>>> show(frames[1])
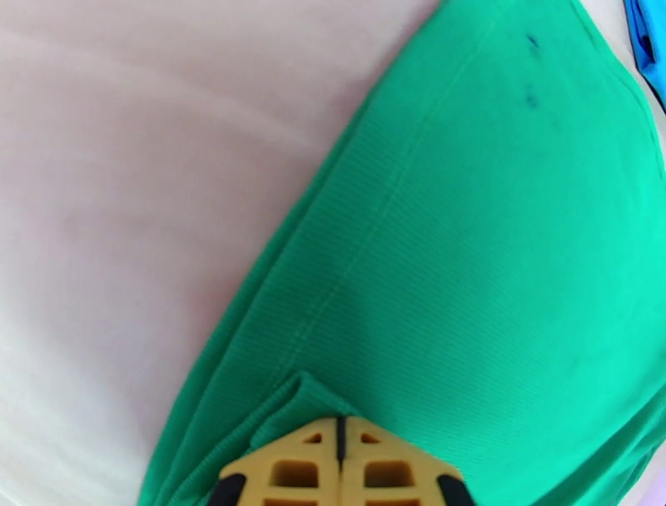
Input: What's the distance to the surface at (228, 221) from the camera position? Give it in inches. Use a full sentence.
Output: Seen from the camera, the surface at (228, 221) lies at a depth of 3.1 inches.
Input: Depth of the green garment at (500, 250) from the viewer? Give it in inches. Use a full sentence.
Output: The image puts the green garment at (500, 250) at a depth of 3.9 inches.
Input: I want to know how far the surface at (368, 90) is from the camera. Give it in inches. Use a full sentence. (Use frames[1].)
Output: The z-distance from the camera to the surface at (368, 90) is 3.2 inches.
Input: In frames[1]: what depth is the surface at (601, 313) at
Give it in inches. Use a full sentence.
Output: The z-distance from the camera to the surface at (601, 313) is 4.8 inches.
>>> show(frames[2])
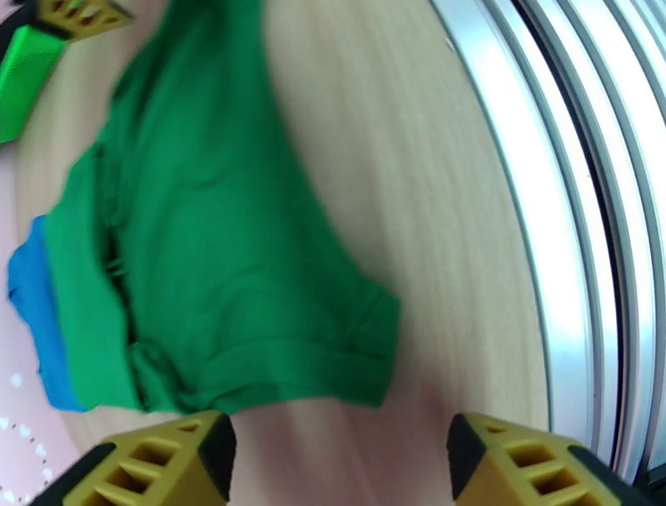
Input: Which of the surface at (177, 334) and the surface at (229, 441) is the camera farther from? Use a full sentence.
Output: Depth comparison of the surface at (177, 334) and the surface at (229, 441): the farther is the surface at (177, 334).
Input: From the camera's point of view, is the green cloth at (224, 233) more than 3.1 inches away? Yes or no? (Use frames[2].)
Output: yes
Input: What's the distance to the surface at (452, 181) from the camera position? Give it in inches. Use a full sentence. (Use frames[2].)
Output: Seen from the camera, the surface at (452, 181) lies at a depth of 5.0 inches.
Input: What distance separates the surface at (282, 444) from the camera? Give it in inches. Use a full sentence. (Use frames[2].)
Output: The camera sees the surface at (282, 444) at a depth of 7.1 inches.
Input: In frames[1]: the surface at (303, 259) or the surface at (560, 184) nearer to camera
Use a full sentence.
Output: Weighing the surface at (303, 259) against the surface at (560, 184) for camera distance, the nearer is the surface at (303, 259).
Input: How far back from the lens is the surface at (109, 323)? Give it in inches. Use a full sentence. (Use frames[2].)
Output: The camera is separated from the surface at (109, 323) by 8.2 inches.
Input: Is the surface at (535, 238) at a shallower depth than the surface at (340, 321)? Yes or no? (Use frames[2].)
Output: yes
